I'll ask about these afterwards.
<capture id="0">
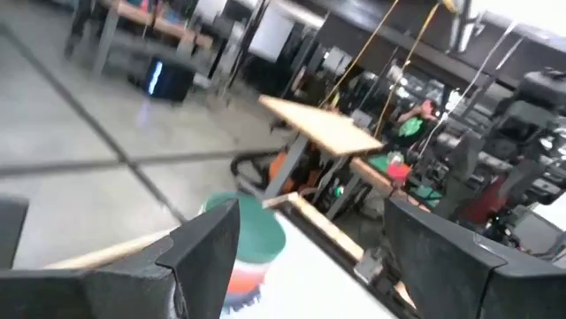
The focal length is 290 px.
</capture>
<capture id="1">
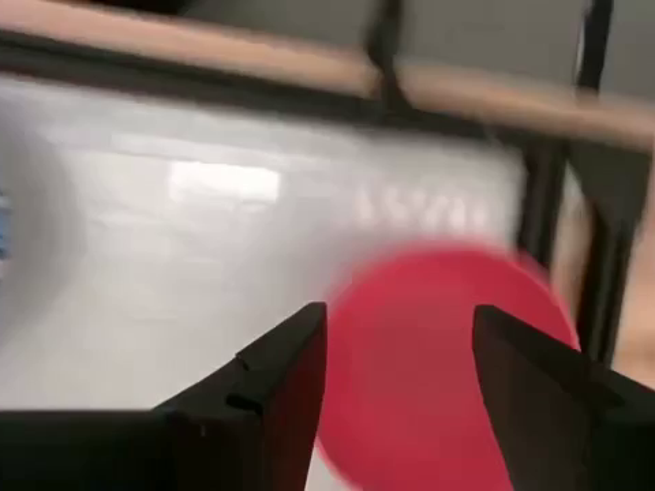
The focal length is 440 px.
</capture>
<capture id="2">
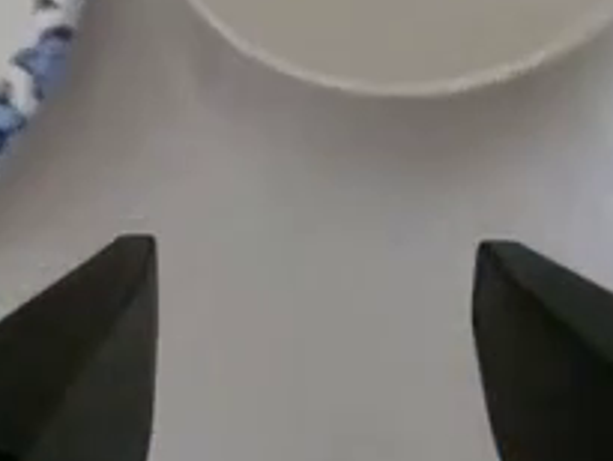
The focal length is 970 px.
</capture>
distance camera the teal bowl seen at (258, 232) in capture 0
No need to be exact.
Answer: 19 in
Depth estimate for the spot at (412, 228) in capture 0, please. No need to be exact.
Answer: 3 in
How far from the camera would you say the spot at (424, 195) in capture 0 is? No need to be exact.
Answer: 76 in
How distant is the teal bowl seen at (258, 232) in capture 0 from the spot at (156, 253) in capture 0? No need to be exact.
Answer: 17 in
